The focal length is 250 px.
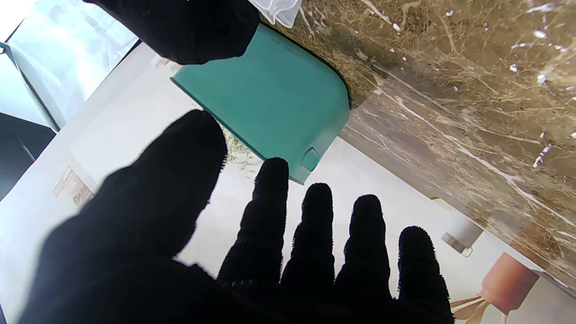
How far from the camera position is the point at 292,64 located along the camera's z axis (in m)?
0.319

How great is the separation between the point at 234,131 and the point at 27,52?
104.77 inches

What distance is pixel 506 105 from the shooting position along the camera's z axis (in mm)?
179

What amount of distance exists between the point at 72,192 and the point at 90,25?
158.9 cm

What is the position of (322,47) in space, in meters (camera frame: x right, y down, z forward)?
(0.038, -0.141, 0.294)

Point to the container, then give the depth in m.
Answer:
[269,90], 0.318 m

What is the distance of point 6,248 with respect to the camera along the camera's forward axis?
86.1 centimetres

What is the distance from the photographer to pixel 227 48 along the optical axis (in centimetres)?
22.5

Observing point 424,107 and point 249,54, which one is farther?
point 249,54

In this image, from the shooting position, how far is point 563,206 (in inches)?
9.14

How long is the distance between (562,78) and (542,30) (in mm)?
33

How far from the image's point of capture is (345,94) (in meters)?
0.337

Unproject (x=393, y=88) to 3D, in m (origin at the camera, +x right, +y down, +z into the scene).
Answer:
(0.109, -0.083, 0.262)

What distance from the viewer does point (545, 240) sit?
1.065 ft

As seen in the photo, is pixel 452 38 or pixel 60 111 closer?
pixel 452 38

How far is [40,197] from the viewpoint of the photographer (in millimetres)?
850

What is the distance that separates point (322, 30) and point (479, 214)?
1.316 feet

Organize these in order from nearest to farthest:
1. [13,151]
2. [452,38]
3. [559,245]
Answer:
1. [452,38]
2. [559,245]
3. [13,151]
